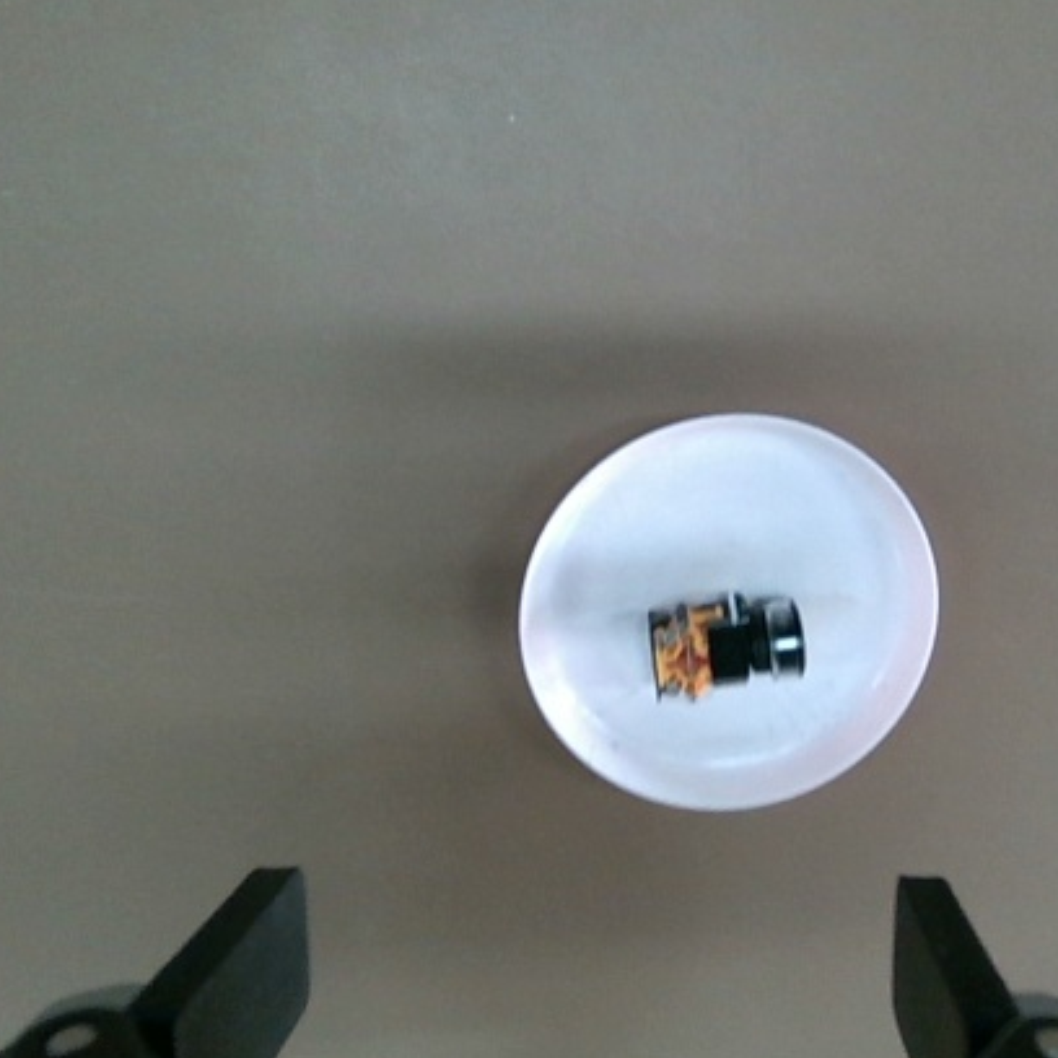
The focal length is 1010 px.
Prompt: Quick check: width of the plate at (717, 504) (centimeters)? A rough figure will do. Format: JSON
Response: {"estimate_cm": 19}

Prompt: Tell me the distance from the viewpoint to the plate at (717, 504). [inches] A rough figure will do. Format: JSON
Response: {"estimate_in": 17}

